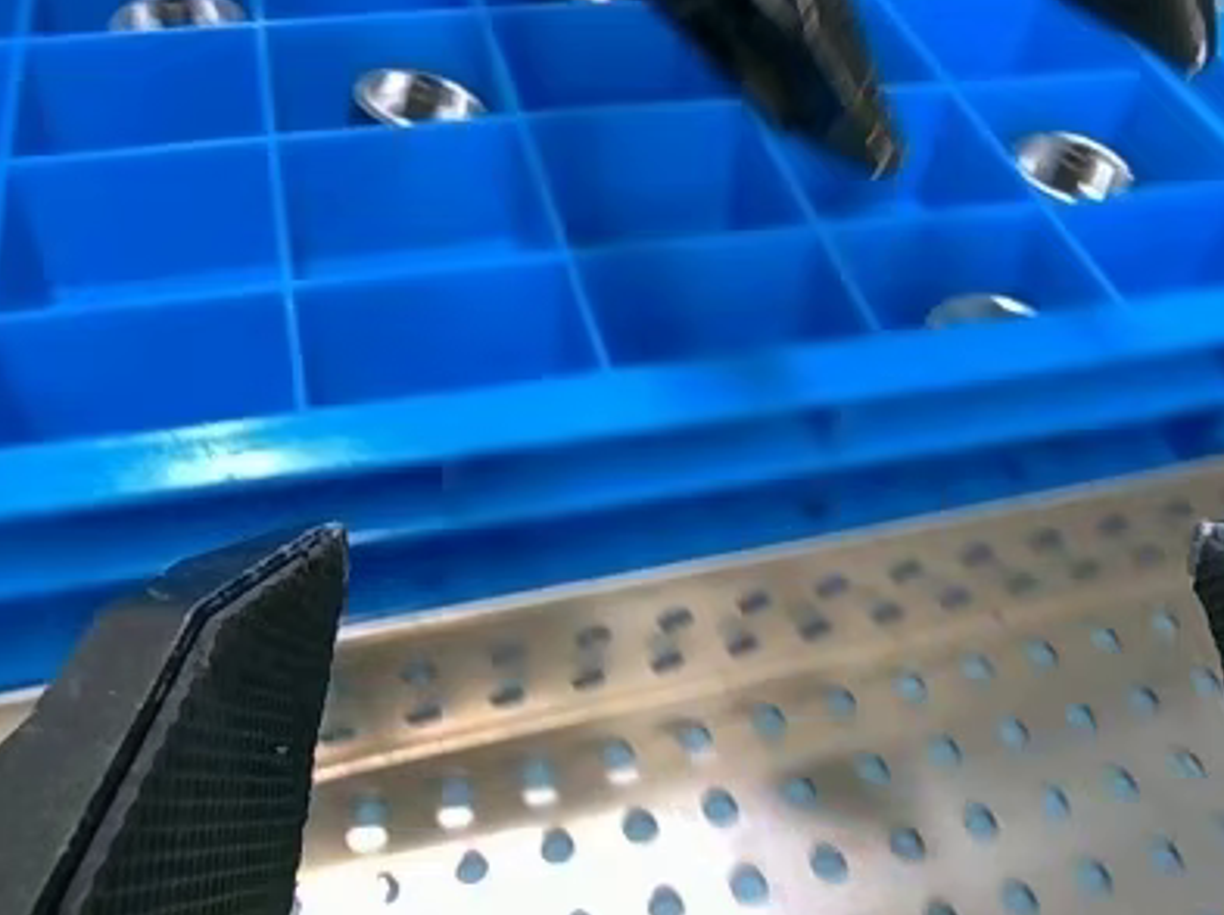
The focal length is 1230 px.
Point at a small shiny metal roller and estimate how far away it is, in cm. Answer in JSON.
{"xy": [397, 94], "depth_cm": 30.0}
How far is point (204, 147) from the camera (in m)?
0.26
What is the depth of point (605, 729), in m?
0.22
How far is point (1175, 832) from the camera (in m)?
0.22
